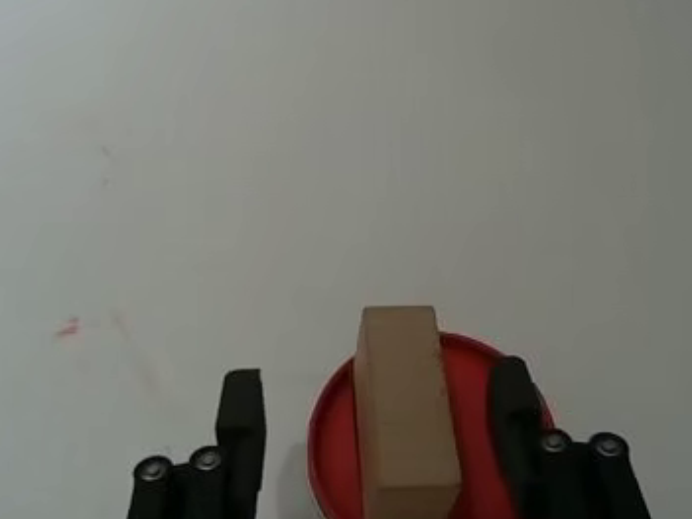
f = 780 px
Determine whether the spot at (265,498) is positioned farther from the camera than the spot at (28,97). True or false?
false
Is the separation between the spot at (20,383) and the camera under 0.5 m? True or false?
true
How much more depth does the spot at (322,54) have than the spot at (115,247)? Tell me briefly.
Looks like 0.054 m.
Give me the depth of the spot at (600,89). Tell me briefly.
I'd estimate 0.303 m.
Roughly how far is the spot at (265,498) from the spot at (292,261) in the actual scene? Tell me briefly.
0.079 m or so.
